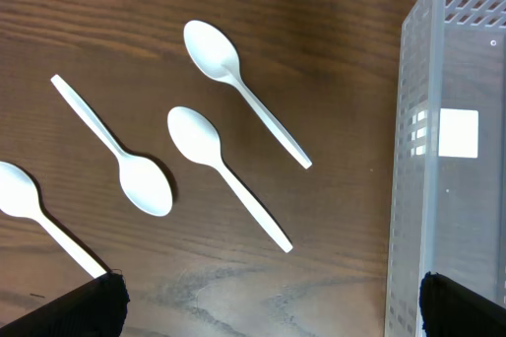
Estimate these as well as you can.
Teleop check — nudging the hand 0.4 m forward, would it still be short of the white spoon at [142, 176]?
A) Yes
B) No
B) No
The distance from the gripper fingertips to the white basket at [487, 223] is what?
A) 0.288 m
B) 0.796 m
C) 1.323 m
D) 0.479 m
A) 0.288 m
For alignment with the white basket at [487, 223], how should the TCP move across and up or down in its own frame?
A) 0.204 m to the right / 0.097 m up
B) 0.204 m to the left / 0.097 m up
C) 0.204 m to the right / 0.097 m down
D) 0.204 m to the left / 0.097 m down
C) 0.204 m to the right / 0.097 m down
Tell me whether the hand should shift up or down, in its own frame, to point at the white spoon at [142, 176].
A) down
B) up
A) down
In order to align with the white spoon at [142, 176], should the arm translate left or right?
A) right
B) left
B) left
